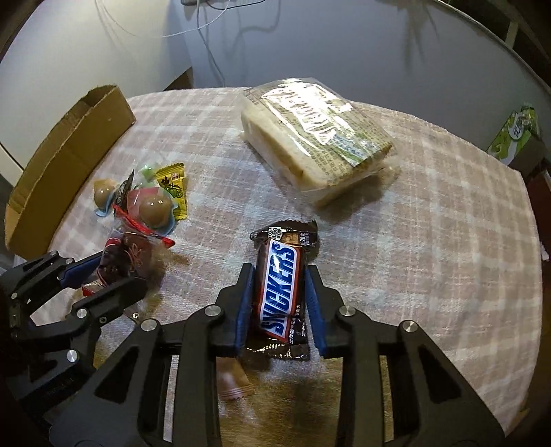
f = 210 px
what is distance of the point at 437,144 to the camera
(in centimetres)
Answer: Approximately 17.1 centimetres.
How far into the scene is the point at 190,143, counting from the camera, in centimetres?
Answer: Roughly 18.9 centimetres from the viewpoint.
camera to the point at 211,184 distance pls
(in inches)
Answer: Estimated at 6.5 inches.
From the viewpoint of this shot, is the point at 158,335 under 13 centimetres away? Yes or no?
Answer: Yes.
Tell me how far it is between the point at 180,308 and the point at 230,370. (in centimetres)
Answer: About 5.2 centimetres, straight-line.
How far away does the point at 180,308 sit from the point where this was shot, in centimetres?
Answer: Estimated at 12.2 centimetres.
